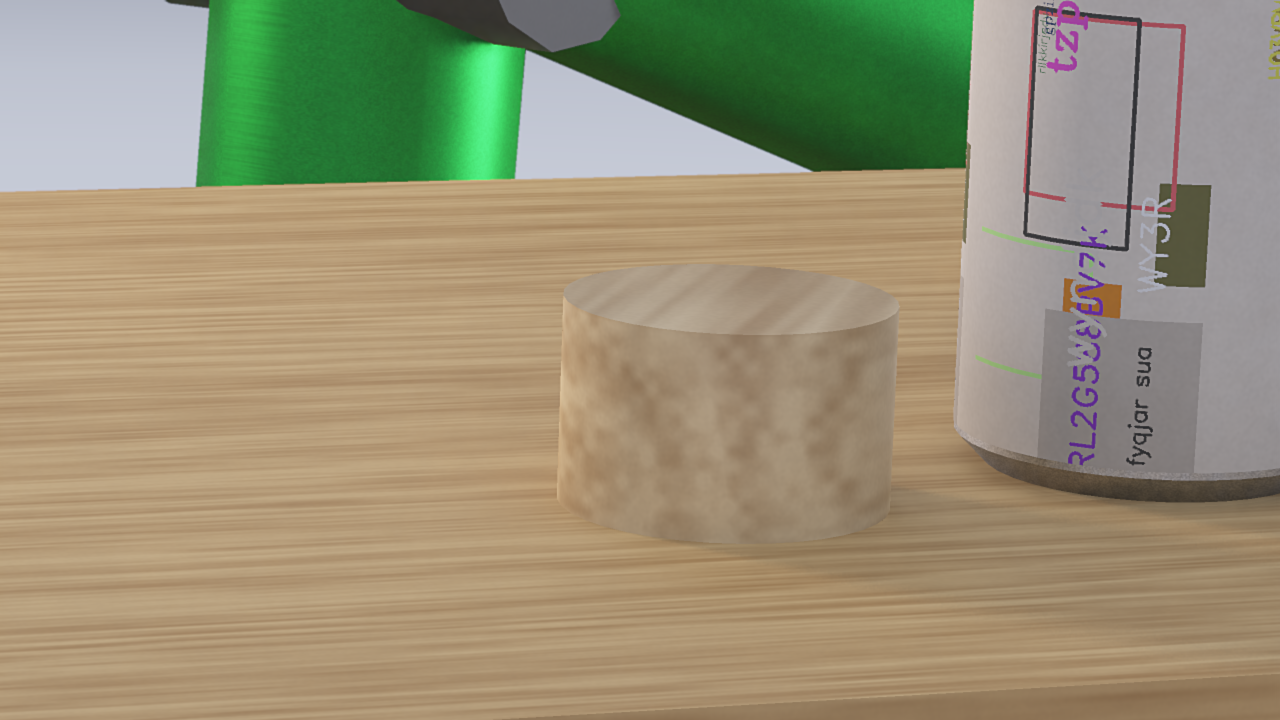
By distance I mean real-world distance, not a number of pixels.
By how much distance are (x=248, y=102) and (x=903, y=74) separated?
0.136 meters

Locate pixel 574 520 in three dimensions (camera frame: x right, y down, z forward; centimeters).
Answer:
(-0.8, 2.0, 63.8)

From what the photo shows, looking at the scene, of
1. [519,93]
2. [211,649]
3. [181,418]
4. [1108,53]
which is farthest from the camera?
[519,93]

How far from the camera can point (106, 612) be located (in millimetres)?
588

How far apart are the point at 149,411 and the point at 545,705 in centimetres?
14.6

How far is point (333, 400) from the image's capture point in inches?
27.49

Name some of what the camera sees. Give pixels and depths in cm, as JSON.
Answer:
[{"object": "cylinder", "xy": [727, 403], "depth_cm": 62.5}]

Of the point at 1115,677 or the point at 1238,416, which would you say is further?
the point at 1238,416

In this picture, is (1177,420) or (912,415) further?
(912,415)

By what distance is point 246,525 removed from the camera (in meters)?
0.630

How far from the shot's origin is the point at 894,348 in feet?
2.102

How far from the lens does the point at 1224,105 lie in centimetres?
64.3

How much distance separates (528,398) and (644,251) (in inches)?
4.26

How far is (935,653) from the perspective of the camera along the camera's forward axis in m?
0.584

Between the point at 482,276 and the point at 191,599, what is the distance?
19.6 cm

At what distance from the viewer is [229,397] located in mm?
698

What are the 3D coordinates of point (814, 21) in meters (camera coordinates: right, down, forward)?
(0.035, -0.068, 0.999)

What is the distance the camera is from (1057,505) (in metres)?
0.655
